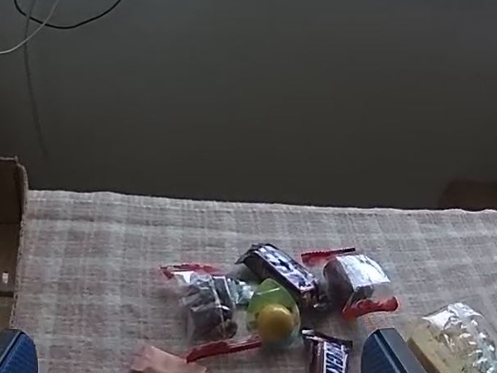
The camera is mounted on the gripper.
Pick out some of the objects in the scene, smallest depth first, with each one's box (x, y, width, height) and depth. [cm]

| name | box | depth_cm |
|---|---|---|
| clear plastic snack package | [160, 263, 101, 99] | 35.2 |
| red clear snack packet | [301, 248, 98, 72] | 37.1 |
| brown Snickers bar | [238, 242, 87, 66] | 39.6 |

